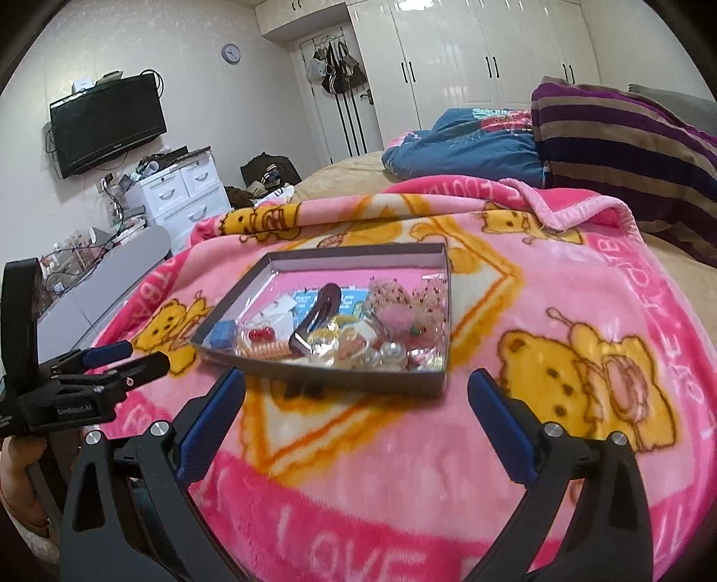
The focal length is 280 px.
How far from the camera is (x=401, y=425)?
0.703 ft

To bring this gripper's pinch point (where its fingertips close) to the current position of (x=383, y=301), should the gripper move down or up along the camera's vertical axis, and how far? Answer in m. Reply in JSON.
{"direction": "up", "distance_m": 0.030}

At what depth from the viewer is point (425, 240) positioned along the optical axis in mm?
468

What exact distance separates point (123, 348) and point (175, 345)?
0.169 m

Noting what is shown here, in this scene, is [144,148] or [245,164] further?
[245,164]

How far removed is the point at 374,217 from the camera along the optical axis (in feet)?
1.805

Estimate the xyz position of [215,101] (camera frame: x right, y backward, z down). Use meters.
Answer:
(-1.153, -1.598, -1.574)

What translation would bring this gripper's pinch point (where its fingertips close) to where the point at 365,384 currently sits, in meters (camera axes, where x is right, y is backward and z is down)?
(0.006, -0.109, 0.043)

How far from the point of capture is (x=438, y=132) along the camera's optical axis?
0.658 metres

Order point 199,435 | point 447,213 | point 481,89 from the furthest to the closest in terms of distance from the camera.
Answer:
1. point 481,89
2. point 447,213
3. point 199,435

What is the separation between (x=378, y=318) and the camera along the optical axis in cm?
25.5

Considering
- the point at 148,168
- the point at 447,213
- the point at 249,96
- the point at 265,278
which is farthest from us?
the point at 249,96

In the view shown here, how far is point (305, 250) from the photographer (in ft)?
1.469

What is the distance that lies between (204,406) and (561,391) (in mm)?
267

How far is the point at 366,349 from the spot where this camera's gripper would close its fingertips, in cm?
10.5

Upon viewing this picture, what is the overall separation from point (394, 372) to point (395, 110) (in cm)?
269.6

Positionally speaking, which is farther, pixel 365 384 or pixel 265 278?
pixel 265 278

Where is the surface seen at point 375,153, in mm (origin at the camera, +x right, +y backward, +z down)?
(115, -1553, -883)

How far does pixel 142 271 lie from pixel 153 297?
0.811m

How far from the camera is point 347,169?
126.5 centimetres

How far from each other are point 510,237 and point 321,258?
1.059 ft

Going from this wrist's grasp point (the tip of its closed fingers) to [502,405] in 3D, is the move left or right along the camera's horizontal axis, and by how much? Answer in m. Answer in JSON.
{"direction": "right", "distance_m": 0.049}

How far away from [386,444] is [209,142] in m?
2.274

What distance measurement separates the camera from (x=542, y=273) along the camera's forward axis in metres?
0.321

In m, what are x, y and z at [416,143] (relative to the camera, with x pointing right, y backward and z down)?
(0.176, -0.711, -0.450)

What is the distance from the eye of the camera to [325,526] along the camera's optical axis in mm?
153

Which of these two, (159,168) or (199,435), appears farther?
(159,168)
